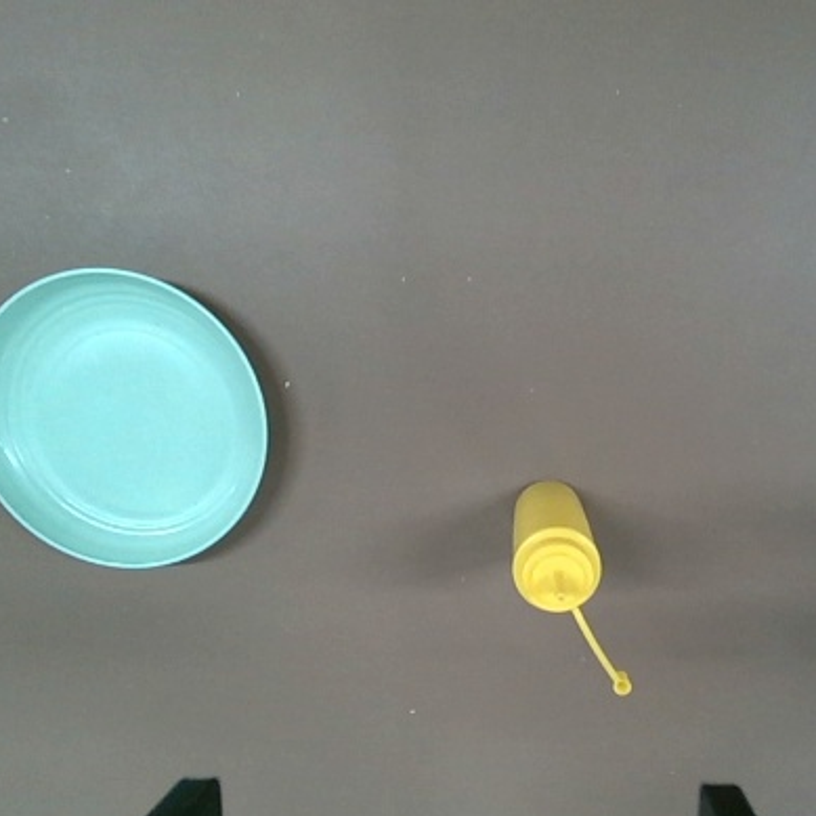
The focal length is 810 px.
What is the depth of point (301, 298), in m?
0.536
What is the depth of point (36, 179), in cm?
51.8
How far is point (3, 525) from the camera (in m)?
0.574
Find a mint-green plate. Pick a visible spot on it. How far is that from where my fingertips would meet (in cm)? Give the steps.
Where the fingertips would meet: at (468, 802), depth ≈ 16.4 cm
Mint-green plate: at (118, 424), depth ≈ 55.1 cm
Forward = object depth - fingertip depth = 55.1 - 16.4 = 38.7 cm
Right of the fingertips ≈ -26.4 cm
Down from the fingertips ≈ -11.6 cm
Total distance = sqrt(forward^2 + right^2 + down^2) = sqrt(38.7^2 + (-26.4)^2 + (-11.6)^2) = 48.3 cm
